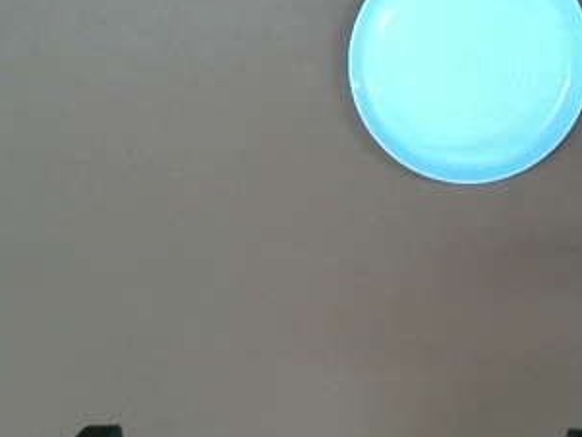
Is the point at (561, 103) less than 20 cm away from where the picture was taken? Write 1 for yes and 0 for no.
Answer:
0
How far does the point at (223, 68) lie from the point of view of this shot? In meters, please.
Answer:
0.609
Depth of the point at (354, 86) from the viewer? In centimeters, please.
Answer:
57.9
